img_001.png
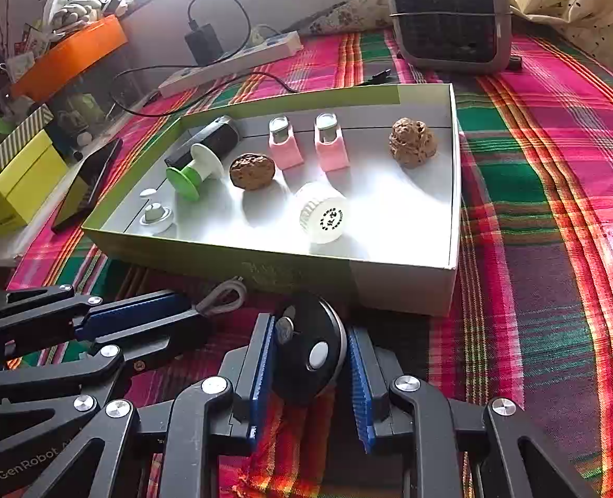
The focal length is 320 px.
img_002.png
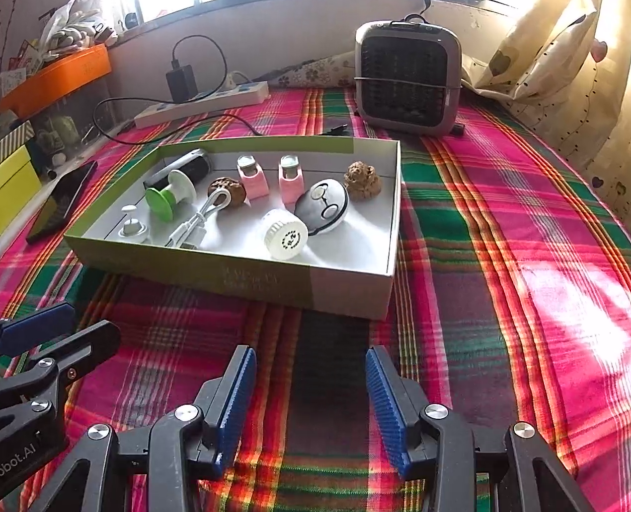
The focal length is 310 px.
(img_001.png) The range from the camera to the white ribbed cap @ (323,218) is 15.3cm.
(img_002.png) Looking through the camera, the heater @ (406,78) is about 27.5cm away.
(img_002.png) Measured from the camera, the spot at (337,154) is 24.6cm away.
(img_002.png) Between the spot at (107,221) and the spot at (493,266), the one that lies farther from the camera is the spot at (107,221).
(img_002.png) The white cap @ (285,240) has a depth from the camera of 17.8cm.
